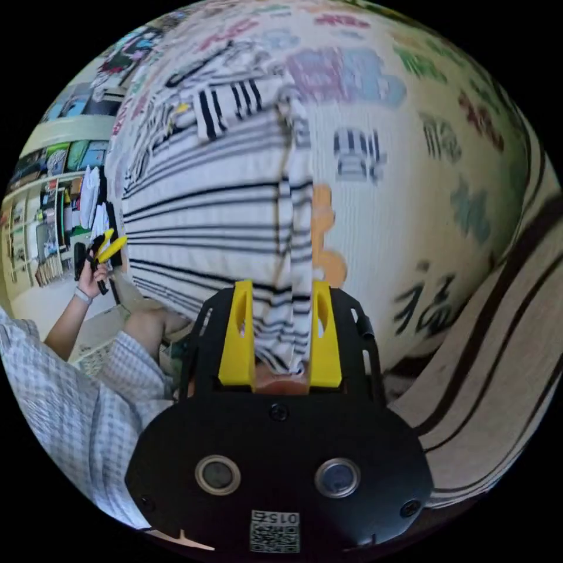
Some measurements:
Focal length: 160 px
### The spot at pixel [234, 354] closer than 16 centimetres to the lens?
Yep

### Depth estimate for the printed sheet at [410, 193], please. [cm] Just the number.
16.0

